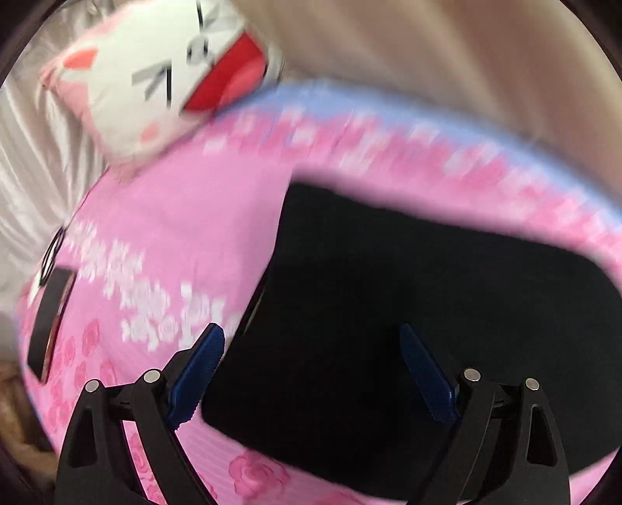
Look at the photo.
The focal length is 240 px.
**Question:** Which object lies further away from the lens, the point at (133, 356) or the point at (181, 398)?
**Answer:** The point at (133, 356)

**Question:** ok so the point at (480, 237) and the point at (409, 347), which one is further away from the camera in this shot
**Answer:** The point at (480, 237)

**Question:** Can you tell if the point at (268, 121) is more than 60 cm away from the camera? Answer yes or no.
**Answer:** No

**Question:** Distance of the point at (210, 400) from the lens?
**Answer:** 11.7 cm

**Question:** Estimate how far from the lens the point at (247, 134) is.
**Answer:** 29.0 cm

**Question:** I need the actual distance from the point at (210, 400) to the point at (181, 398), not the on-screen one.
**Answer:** 6.6 cm

